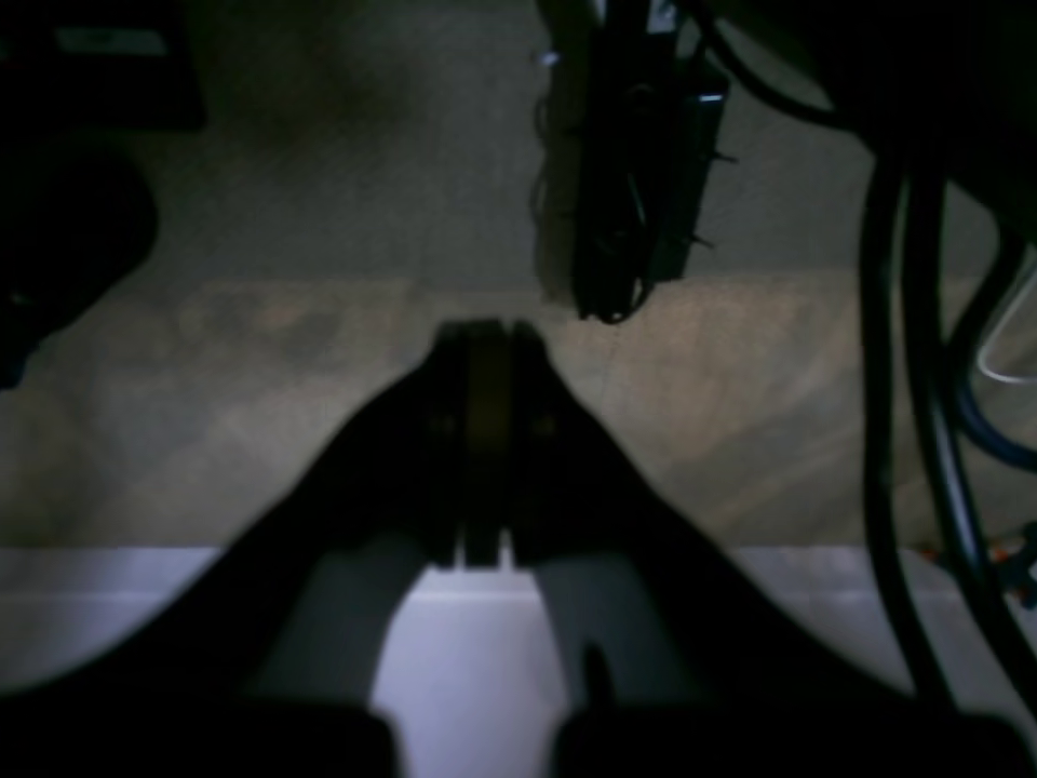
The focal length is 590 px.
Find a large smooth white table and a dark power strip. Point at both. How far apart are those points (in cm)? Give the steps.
Large smooth white table: at (41, 636), depth ≈ 90.9 cm
Dark power strip: at (635, 161), depth ≈ 48.6 cm
Difference in the image plane ≈ 99.3 cm
Depth difference = 90.9 − 48.6 = 42.3 cm
Straight-line distance = √(difference in the image plane² + depth difference²) = √(99.3² + 42.3²) = 107.9 cm
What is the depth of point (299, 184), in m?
0.558
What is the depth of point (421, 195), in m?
0.565
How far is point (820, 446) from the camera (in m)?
0.813
